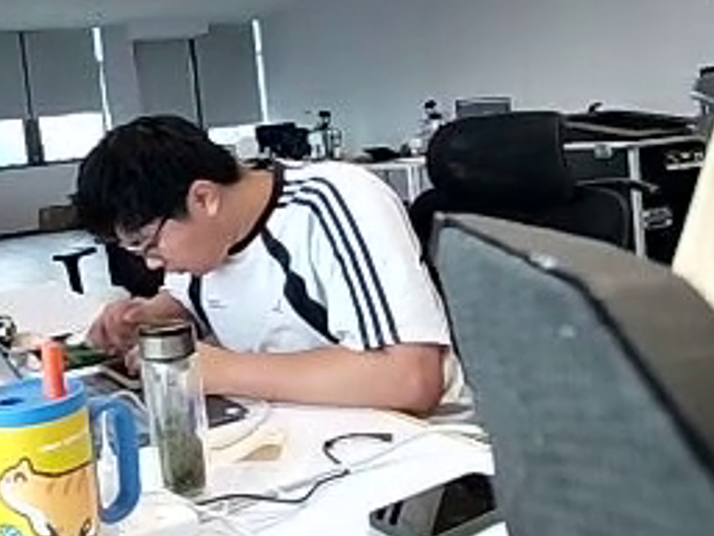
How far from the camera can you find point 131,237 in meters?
1.181

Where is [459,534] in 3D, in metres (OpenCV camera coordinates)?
(0.082, 0.229, 0.800)

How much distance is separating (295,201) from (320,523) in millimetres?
524

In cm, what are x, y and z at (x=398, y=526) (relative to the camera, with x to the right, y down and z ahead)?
(3.1, 22.8, 80.5)

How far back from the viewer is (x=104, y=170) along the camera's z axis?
1.151 metres

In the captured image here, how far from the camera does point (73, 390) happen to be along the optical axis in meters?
0.590

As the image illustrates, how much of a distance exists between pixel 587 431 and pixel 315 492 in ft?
2.783

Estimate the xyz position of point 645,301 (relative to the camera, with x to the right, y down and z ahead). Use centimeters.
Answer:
(2.2, 0.2, 7.3)

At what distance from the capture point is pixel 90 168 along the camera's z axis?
3.799 feet

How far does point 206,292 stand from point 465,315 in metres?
1.315

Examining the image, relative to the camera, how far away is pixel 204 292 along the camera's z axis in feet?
4.570

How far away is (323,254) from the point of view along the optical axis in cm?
119.0

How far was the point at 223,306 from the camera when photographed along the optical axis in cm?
133.7

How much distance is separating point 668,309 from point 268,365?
1102 millimetres

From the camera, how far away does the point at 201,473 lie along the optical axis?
901mm

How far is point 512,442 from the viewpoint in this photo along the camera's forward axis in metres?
0.086

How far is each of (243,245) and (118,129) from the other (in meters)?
0.262
